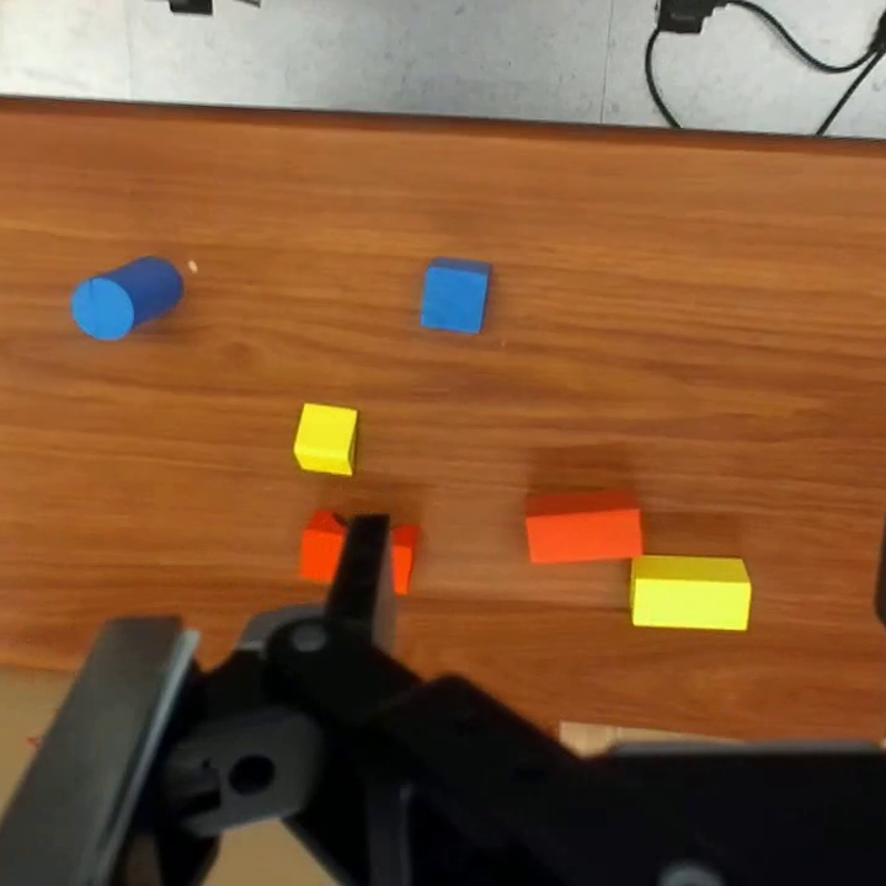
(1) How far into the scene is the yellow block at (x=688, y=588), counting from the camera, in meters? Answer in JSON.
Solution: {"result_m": 0.482}
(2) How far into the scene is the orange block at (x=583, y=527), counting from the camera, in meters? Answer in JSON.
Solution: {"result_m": 0.479}
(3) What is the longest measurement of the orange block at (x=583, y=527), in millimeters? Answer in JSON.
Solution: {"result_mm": 60}
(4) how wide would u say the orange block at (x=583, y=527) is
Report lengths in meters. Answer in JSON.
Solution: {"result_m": 0.036}
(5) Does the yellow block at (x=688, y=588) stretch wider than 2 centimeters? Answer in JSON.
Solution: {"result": true}
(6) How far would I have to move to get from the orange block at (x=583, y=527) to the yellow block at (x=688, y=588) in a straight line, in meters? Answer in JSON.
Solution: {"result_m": 0.065}
